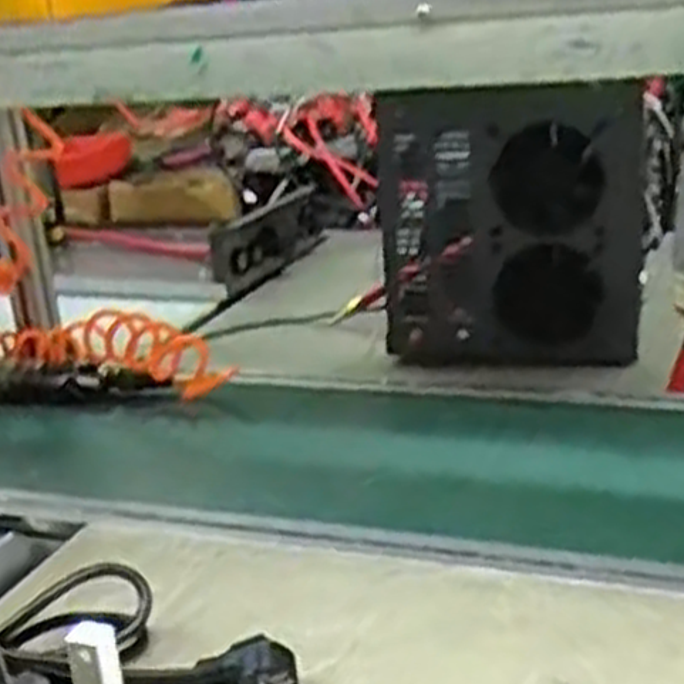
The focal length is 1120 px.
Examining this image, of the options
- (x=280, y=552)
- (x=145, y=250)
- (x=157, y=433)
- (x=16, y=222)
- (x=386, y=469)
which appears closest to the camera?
(x=280, y=552)

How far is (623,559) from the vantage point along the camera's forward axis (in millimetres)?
850

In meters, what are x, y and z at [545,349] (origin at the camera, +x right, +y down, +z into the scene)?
(0.221, 0.008, 1.230)

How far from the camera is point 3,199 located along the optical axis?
51.12 inches

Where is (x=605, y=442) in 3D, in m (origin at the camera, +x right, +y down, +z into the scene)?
(0.245, 0.094, 1.046)

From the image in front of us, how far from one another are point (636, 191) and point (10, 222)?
698 millimetres

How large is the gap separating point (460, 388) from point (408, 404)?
7.0 centimetres

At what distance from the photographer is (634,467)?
3.255 feet

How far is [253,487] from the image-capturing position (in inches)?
40.09

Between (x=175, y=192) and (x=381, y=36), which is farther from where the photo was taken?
(x=175, y=192)

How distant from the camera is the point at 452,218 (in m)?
1.24

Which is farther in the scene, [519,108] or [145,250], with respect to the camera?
[145,250]

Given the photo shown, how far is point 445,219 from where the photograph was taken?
1.25m

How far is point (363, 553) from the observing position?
0.89 meters

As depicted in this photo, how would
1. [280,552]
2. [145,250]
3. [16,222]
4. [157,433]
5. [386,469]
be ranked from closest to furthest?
[280,552] → [386,469] → [157,433] → [16,222] → [145,250]

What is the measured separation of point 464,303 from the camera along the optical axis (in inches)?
49.23

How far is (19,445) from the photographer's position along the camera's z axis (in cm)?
121.0

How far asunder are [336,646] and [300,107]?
1370mm

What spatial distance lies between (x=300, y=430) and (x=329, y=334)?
0.22 meters

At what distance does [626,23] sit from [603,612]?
38.6 cm

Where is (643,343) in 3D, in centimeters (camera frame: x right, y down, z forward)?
(31.8, 0.2, 119.8)

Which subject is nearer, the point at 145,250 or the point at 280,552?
the point at 280,552

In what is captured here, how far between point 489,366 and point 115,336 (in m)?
0.41
